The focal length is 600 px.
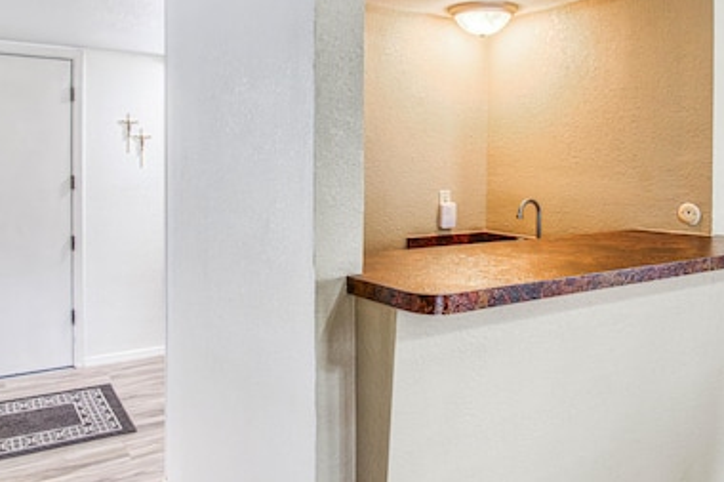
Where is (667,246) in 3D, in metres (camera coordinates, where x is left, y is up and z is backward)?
(-0.99, -0.01, -1.93)

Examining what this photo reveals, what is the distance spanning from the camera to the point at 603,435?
1.77 meters

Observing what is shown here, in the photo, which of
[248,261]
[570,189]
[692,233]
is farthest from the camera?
[570,189]

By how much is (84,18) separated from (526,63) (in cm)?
226

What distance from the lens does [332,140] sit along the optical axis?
53.5 inches

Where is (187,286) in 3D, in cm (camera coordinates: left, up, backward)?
(65, -16, -225)

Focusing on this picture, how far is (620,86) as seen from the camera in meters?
2.38

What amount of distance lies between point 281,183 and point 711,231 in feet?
5.38

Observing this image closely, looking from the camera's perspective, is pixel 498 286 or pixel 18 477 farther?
pixel 18 477

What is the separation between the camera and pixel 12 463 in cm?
286

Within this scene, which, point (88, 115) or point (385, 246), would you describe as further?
point (88, 115)

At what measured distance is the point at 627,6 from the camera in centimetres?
232

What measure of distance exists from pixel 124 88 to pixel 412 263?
10.4 feet

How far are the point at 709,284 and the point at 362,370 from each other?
123 centimetres

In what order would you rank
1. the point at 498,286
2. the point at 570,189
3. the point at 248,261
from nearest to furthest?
the point at 498,286 → the point at 248,261 → the point at 570,189

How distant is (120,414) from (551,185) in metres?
2.58

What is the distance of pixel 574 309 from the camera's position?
1.61 m

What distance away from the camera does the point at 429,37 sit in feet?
9.11

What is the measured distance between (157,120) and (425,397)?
135 inches

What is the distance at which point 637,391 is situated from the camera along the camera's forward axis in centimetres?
182

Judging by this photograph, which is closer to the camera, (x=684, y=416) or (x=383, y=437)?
(x=383, y=437)

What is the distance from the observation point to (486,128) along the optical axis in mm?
2993

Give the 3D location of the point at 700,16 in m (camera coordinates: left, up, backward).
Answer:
(-1.26, 0.84, -2.13)
